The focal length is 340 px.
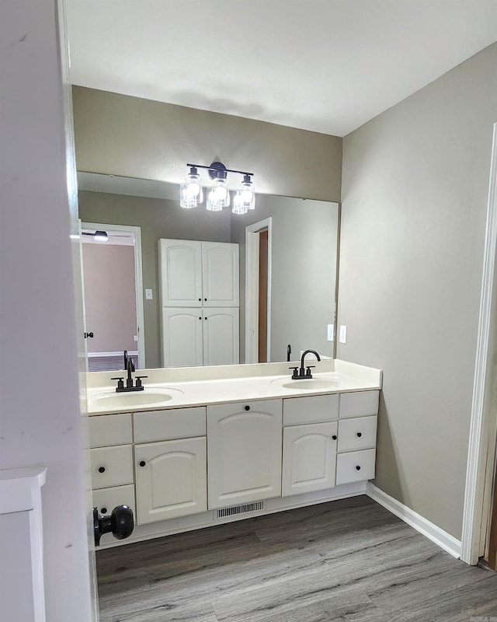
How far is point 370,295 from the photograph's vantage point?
7.45 feet

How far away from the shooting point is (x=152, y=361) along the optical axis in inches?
86.1

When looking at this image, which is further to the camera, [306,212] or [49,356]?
[306,212]

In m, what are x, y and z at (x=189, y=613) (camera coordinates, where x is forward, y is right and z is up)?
(1.43, -0.25, -1.27)

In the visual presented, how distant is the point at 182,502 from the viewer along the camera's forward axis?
1826 mm

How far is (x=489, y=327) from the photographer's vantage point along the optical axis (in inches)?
61.4

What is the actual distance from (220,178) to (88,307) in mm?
1156

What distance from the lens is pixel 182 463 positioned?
181 centimetres

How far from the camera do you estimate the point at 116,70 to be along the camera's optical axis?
67.9 inches

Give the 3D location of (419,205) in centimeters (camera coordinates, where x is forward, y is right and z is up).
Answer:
(190, 96, 59)

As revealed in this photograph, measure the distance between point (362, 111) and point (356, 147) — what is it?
0.26 metres

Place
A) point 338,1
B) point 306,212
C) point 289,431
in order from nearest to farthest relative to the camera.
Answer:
point 338,1, point 289,431, point 306,212

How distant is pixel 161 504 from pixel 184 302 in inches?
46.7

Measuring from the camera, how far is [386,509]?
2.15 metres

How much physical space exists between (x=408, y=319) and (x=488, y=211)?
2.24 ft

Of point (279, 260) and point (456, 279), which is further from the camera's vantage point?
point (279, 260)

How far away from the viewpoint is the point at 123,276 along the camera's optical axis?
2.11 meters

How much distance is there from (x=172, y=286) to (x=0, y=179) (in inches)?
74.2

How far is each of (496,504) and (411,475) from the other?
1.41 feet

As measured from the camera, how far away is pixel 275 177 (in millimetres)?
2338

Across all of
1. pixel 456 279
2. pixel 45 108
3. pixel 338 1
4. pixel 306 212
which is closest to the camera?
pixel 45 108

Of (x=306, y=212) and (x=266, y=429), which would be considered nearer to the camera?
(x=266, y=429)

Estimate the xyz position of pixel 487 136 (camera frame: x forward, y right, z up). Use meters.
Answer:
(1.55, 1.09, 0.80)
